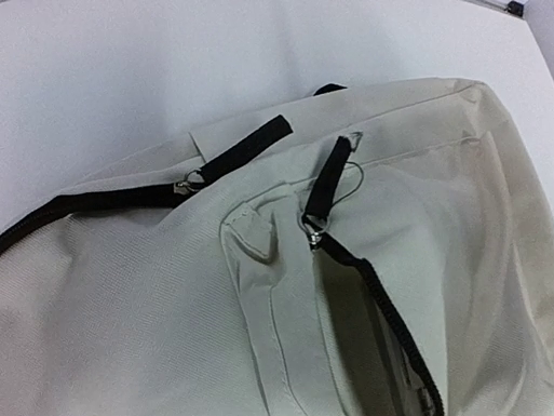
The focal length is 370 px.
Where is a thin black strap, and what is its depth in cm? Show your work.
Location: (277, 129)
Edge pixels: (204, 178), (288, 122)
Size in the image = sqrt((288 - 204)^2 + (178 - 122)^2) = 101 px
True size ≈ 5.0 cm
Depth = focal length * true size / size in the image = 370 * 5.0 / 101 = 18.3 cm
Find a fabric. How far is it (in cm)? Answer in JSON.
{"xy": [135, 324], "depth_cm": 15.0}
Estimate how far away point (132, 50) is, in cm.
24.9
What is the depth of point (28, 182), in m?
0.21
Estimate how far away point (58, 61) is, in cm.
22.7
